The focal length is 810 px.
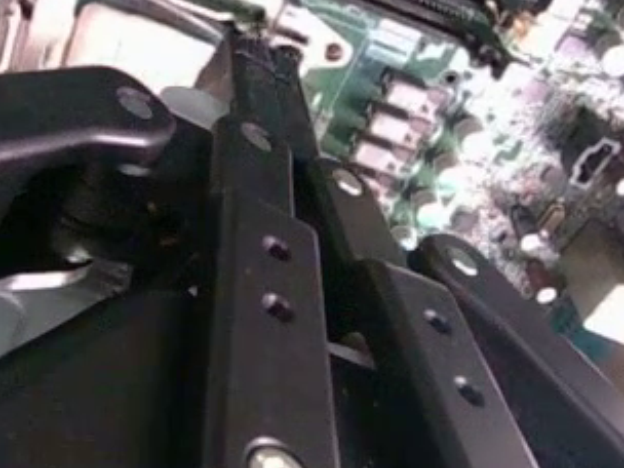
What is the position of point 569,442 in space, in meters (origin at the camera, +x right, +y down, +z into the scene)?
(0.030, 0.025, 0.107)

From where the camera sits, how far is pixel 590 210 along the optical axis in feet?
0.815

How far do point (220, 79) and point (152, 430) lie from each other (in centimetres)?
8.2

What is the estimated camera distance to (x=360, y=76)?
221 millimetres

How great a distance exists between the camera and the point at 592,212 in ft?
0.816

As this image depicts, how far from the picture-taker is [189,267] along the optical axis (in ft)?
0.322

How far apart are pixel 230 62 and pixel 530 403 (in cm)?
7.2

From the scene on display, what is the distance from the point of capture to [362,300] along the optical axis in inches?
4.01

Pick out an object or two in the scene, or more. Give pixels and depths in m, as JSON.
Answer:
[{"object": "black linkage", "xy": [255, 319], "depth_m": 0.080}]

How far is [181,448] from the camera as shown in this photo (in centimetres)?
7.0

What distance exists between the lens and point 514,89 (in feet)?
0.732

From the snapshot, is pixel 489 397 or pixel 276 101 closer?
pixel 489 397

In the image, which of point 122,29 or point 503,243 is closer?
point 122,29

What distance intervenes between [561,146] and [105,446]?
0.192m

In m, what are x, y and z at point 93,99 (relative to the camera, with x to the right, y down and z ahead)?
(-0.029, -0.018, 0.104)

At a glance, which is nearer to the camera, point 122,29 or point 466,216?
point 122,29

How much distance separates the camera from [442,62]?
0.718ft
